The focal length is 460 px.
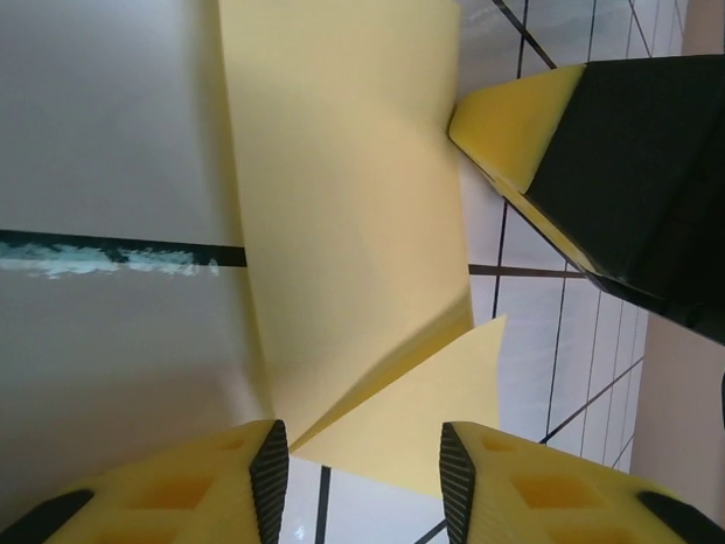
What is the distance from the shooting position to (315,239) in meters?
0.110

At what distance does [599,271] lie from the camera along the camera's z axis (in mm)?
126

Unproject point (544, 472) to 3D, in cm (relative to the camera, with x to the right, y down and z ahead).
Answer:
(2.7, 3.0, 6.9)

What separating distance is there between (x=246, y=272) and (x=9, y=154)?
0.044m

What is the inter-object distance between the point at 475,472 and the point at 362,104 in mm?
89

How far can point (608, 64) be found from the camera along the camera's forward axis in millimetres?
115

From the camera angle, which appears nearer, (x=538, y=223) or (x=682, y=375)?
(x=538, y=223)

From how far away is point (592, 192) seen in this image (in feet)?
0.391

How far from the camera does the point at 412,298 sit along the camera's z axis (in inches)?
5.74

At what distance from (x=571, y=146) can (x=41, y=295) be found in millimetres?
120

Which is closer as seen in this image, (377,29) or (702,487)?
(377,29)

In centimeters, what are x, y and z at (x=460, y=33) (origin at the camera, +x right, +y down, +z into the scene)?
(3.2, -7.9, 15.2)

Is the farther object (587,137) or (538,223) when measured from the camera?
(538,223)

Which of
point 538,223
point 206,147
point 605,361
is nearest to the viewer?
point 206,147

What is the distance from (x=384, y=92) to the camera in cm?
12.4

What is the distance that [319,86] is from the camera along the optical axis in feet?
0.346

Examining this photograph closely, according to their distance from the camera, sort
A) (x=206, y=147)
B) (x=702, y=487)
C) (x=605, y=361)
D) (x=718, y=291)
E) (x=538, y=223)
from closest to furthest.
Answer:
(x=206, y=147) < (x=718, y=291) < (x=538, y=223) < (x=605, y=361) < (x=702, y=487)

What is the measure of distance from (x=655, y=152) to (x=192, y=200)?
0.109 m

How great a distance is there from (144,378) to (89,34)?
5.6 centimetres

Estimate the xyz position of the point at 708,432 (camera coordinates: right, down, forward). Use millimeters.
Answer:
(445, 207, 593)

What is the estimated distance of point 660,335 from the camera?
61.6 cm

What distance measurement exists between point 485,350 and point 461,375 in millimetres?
20

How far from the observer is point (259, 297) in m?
0.099
